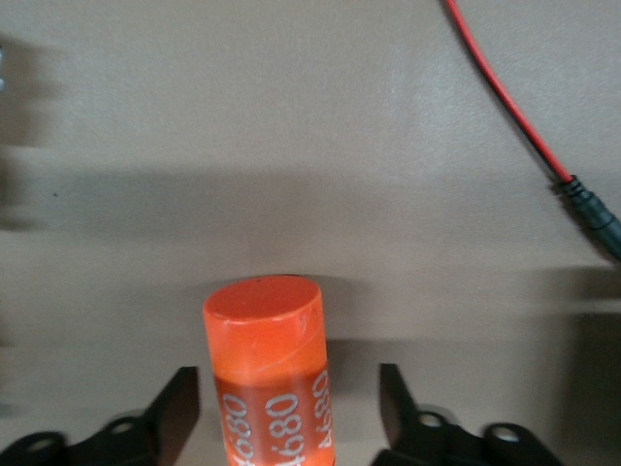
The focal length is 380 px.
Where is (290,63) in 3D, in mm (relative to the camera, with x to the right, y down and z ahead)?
(-9, -68, 147)

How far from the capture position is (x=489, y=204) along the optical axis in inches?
6.29

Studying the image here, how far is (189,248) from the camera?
0.165 metres

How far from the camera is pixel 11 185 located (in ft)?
0.521

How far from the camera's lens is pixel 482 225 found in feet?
0.531

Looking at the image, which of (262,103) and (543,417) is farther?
(543,417)

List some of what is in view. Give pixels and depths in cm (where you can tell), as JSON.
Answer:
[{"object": "orange cylinder", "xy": [264, 330], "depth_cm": 12.7}, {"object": "red wire", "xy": [514, 107]}]

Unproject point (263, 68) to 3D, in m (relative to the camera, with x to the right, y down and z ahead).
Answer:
(-0.020, -0.067, 0.148)

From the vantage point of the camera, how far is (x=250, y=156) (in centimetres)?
15.6

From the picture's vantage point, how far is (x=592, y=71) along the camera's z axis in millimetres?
147

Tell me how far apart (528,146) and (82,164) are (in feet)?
0.609

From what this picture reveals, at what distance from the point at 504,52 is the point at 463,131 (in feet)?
0.108

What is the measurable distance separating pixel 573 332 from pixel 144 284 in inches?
7.82

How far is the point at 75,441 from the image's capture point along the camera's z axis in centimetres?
18.8

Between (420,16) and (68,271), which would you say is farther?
(68,271)

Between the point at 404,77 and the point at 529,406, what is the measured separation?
165 millimetres

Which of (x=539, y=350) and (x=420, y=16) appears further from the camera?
(x=539, y=350)

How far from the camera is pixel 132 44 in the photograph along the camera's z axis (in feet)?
0.479
